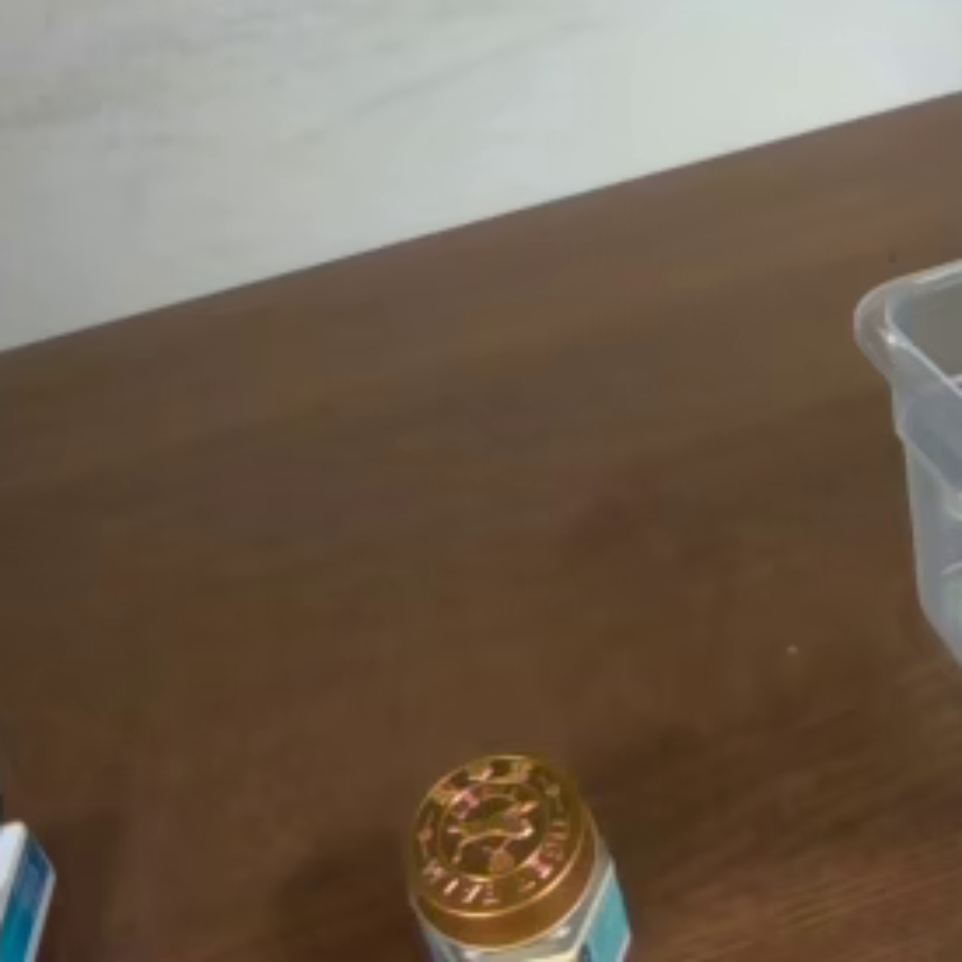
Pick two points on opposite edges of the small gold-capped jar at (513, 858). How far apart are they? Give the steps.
True span ≈ 4.0 cm
Endpoints: (411, 858), (610, 858)
Span in pixels = 610 - 411 = 199 px
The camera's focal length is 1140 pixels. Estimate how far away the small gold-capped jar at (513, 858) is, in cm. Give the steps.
Distance = focal length · true span / span in pixels = 1140 · 4.0 / 199 = 22.9 cm
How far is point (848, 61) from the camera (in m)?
0.640
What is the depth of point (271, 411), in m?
0.497
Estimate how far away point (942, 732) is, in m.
0.291
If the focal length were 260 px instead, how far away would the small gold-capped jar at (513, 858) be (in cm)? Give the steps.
Distance = focal length · true span / span in pixels = 260 · 4.0 / 199 = 5.2 cm
